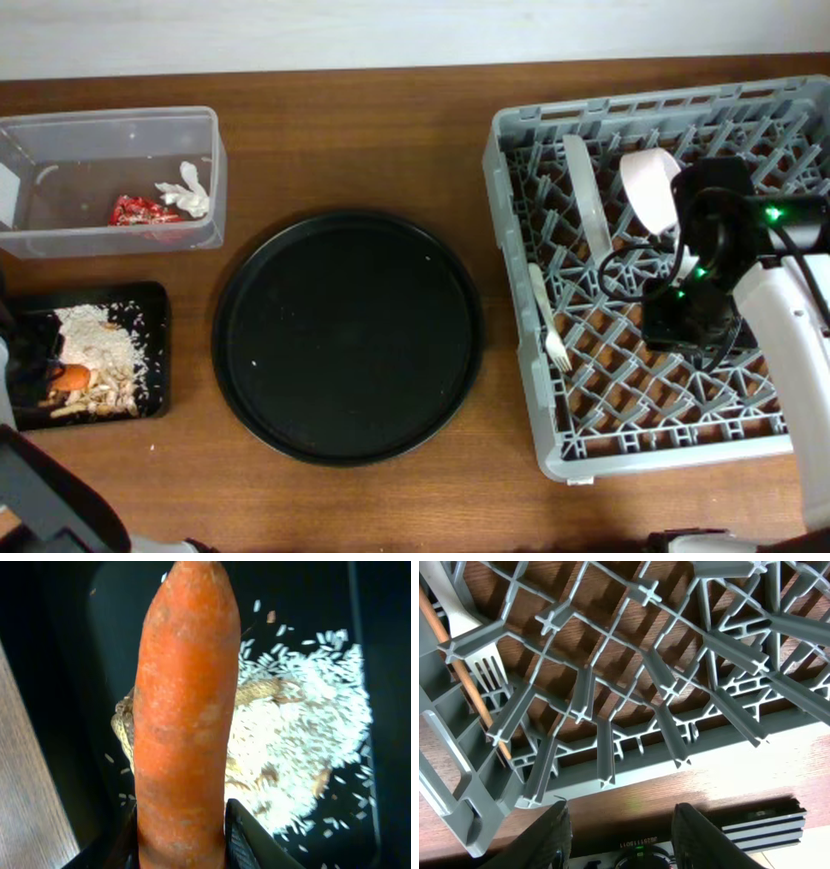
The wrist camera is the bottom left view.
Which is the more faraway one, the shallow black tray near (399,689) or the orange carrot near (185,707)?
The shallow black tray.
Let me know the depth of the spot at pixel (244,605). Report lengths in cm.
~15.6 cm.
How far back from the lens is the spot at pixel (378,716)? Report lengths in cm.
~17.3 cm.
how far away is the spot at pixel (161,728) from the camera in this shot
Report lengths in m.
~0.070 m.
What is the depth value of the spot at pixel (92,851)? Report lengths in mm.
~60 mm.
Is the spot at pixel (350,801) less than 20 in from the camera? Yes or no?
Yes.
